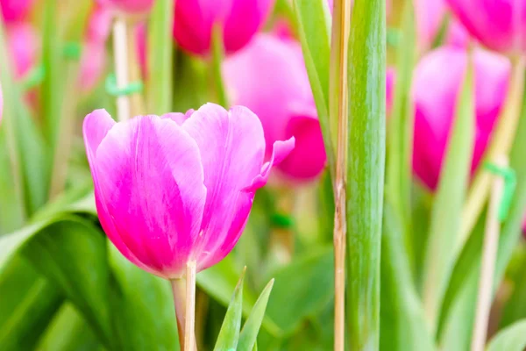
Width-wise, the pink tulip at x=178, y=182 comes in at 0.059 m.
The camera sees the green leaf at x=450, y=205 at a depth of 0.410 m.
From the viewpoint of this photo, the green clip on stake at x=507, y=187 is 0.404 m away.
The estimated depth of the pink tulip at x=178, y=182 from the camera is 0.294 m.
